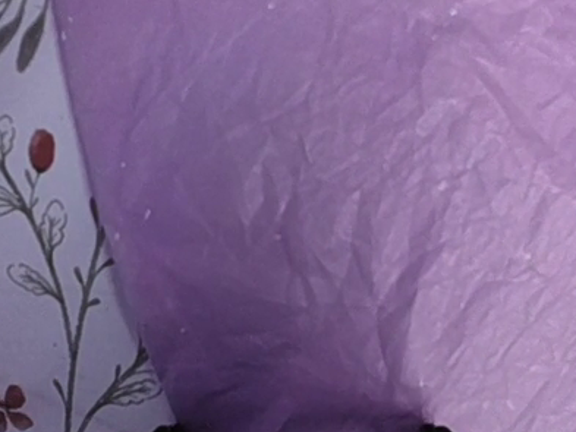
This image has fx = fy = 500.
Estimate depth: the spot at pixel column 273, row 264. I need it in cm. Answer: ~9.2 centimetres.
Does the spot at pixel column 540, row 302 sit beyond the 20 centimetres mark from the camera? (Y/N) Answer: N.
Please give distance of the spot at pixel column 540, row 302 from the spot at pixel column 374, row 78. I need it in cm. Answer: ~5.9 centimetres.
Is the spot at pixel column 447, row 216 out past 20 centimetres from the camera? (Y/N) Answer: N.
